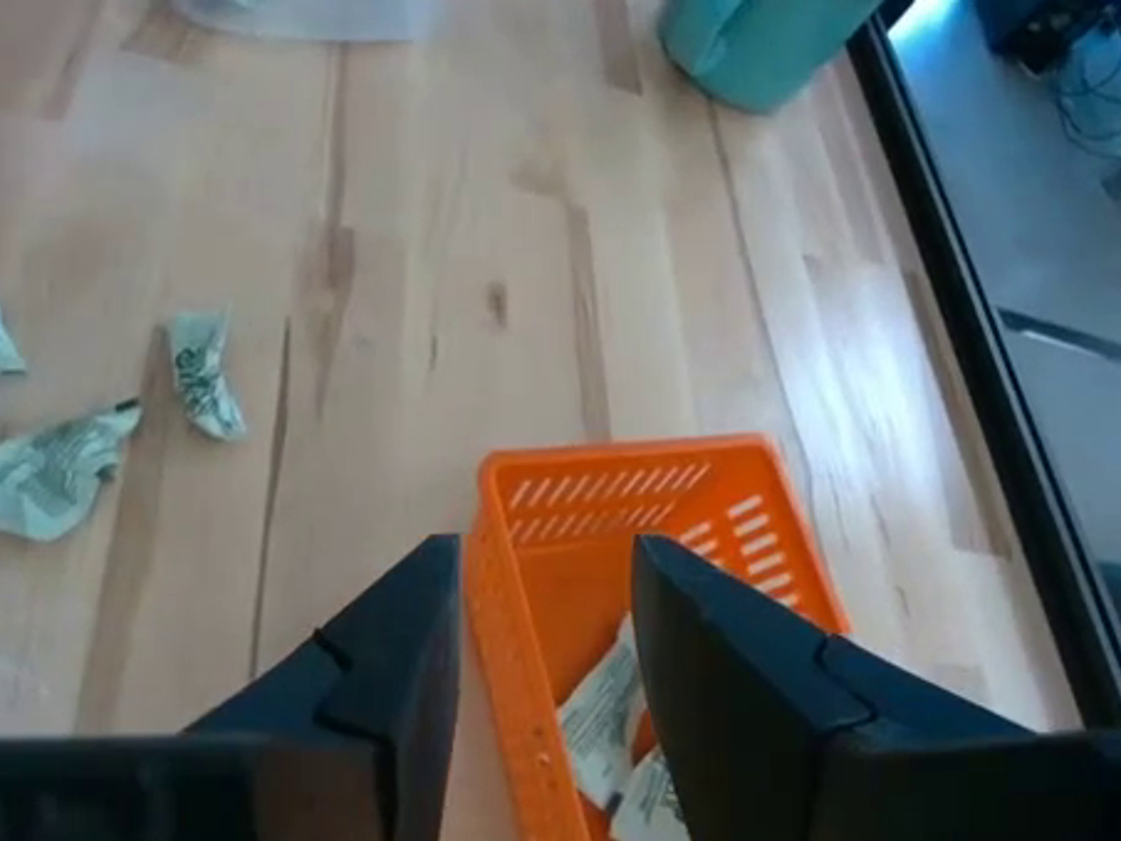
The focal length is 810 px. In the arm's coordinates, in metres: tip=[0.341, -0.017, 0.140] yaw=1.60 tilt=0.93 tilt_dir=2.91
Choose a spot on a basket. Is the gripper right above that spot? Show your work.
Basket: at (699, 490)
Where the gripper would land: (351, 753)
Gap right in the picture: about 0.111 m
Gap up in the picture: about 0.089 m
Picture right, in the arm's axes = (cos(yaw), sin(yaw)) = (cos(1.60), sin(1.60)) = (-0.029, 1.000)
Picture up, in the arm's axes = (-sin(yaw), cos(yaw)) = (-1.000, -0.029)
Move = gap right * picture right + gap up * picture up = 0.111 * (-0.029, 1.000) + 0.089 * (-1.000, -0.029) = (-0.092, 0.108) m
Target = tip + move = (0.341, -0.017) + (-0.092, 0.108) = (0.249, 0.091) m
Distance to move = sqrt((-0.092)^2 + 0.108^2) = 0.142 m
Lined up (within 0.02 m)? 0.142 >= 0.02, so no
